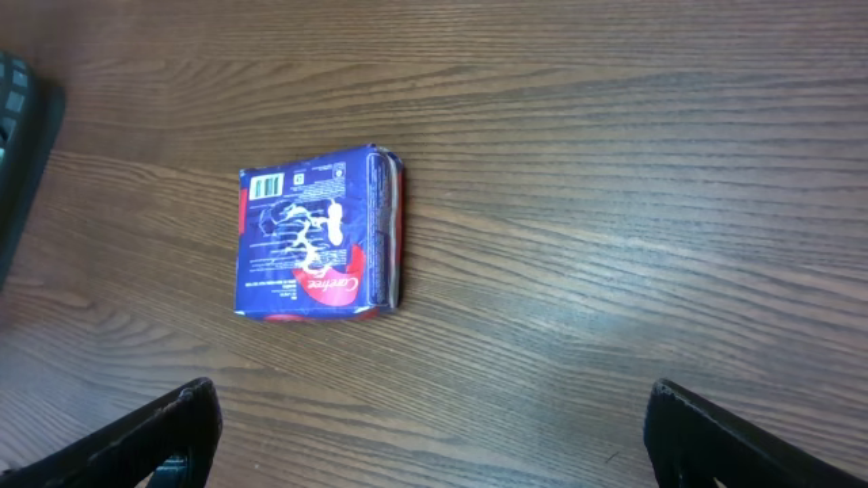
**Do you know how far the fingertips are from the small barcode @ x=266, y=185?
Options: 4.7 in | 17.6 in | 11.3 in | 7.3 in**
11.3 in

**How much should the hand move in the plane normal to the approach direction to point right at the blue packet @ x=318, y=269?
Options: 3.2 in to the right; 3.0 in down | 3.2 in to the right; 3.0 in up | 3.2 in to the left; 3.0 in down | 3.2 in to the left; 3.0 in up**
3.2 in to the left; 3.0 in down

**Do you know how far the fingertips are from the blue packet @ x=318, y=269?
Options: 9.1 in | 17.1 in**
9.1 in

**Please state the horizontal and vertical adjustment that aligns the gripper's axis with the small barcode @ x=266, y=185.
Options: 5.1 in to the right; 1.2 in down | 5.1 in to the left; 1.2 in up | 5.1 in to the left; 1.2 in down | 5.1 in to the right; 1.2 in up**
5.1 in to the left; 1.2 in down

